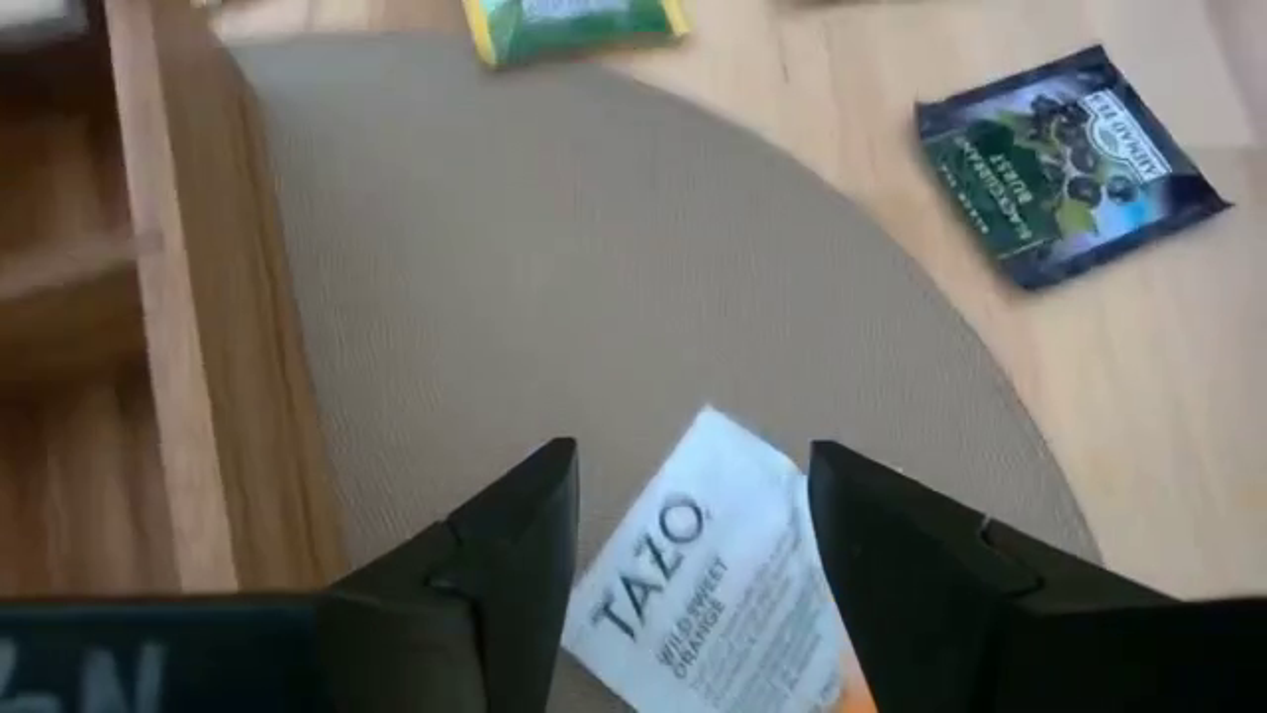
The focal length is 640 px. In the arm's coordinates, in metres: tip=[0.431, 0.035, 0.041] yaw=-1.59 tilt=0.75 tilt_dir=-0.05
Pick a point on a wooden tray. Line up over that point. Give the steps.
Wooden tray: pixel (151, 224)
Spot straight below the gripper: (679, 517)
Gap right in the picture ≈ -0.099 m
Gap up in the picture ≈ 0.043 m
Picture right, in the arm's axes = (cos(yaw), sin(yaw)) = (cos(-1.59), sin(-1.59)) = (-0.019, -1.000)
Picture up, in the arm's axes = (-sin(yaw), cos(yaw)) = (1.000, -0.019)
Move = gap right × picture right + gap up × picture up = -0.099 × (-0.019, -1.000) + 0.043 × (1.000, -0.019) = (0.045, 0.098) m
Goal = tip + move = (0.431, 0.035) + (0.045, 0.098) = (0.476, 0.133) m
Distance to move = √(0.045² + 0.098²) = 0.108 m
Already lined up (within 0.02 m)? 0.108 ≥ 0.02, so no
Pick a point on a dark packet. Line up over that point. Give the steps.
Dark packet: pixel (1072, 177)
Spot straight below the gripper: (679, 517)
Gap right in the picture ≈ 0.117 m
Gap up in the picture ≈ 0.097 m
Picture right, in the arm's axes = (cos(yaw), sin(yaw)) = (cos(-1.59), sin(-1.59)) = (-0.019, -1.000)
Picture up, in the arm's axes = (-sin(yaw), cos(yaw)) = (1.000, -0.019)
Move = gap right × picture right + gap up × picture up = 0.117 × (-0.019, -1.000) + 0.097 × (1.000, -0.019) = (0.095, -0.119) m
Goal = tip + move = (0.431, 0.035) + (0.095, -0.119) = (0.526, -0.084) m
Distance to move = √(0.095² + (-0.119)²) = 0.152 m
Already lined up (within 0.02 m)? 0.152 ≥ 0.02, so no
